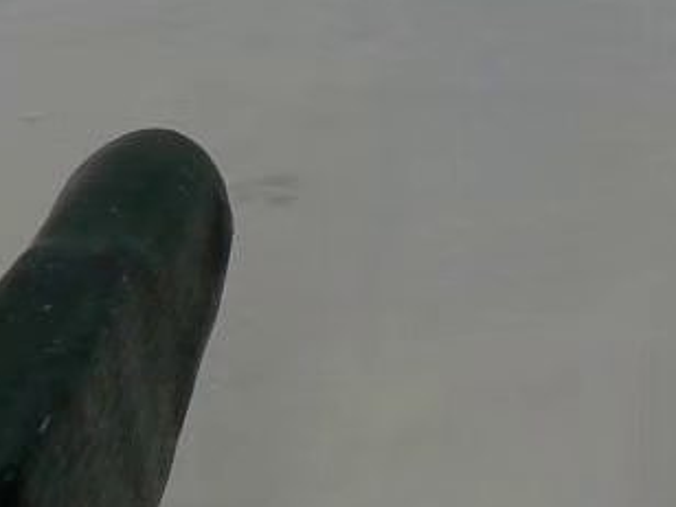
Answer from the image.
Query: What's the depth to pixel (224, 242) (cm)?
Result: 10.4 cm.
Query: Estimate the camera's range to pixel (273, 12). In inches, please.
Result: 11.2 in.
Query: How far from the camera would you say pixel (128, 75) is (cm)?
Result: 29.5 cm.
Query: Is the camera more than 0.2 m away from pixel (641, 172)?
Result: Yes.
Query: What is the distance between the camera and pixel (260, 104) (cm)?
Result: 30.7 cm.
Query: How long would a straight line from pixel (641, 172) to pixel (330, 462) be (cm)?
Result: 20.2 cm.
